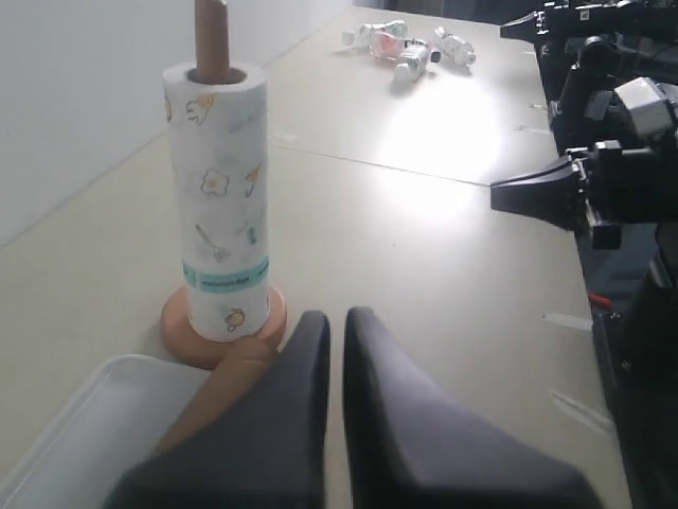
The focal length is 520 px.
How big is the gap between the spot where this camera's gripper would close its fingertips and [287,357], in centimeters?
3.1

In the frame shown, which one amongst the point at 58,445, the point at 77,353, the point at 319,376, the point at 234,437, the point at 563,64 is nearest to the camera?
the point at 234,437

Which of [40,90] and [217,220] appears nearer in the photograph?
[217,220]

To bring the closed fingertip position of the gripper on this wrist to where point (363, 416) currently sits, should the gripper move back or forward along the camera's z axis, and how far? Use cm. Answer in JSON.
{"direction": "back", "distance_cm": 3.4}

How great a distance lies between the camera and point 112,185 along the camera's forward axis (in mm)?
775

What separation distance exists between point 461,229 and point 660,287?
297 millimetres

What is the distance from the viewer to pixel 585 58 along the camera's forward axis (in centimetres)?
100.4

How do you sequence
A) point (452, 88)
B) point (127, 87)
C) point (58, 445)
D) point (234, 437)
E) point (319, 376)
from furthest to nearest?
point (452, 88) > point (127, 87) > point (58, 445) > point (319, 376) > point (234, 437)

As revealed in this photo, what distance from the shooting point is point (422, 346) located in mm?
545

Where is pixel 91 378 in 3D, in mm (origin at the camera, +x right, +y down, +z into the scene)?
(-223, 134, 479)

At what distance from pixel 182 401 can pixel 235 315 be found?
0.286ft

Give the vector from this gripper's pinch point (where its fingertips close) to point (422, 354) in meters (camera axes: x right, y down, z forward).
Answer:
(0.086, 0.095, 0.416)

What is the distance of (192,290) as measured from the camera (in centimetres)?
48.4

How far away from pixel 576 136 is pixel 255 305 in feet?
2.783

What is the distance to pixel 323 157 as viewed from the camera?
35.49 inches

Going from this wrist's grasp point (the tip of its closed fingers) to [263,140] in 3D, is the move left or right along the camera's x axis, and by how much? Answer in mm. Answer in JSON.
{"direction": "left", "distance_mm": 62}

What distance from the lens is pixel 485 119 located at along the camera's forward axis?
109.6 centimetres

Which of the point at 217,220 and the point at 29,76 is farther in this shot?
the point at 29,76

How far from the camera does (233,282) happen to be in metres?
0.467

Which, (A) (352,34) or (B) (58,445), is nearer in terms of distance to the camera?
(B) (58,445)

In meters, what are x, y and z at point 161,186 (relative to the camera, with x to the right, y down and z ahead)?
(-0.263, -0.067, 0.784)

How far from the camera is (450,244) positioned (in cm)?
70.2

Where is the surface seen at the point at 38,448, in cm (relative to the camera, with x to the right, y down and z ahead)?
(-23.9, 17.4, 42.1)

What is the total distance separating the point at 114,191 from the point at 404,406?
2.515 feet

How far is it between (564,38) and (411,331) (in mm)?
737

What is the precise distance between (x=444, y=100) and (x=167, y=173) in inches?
25.80

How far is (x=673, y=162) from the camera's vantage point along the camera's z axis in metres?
0.406
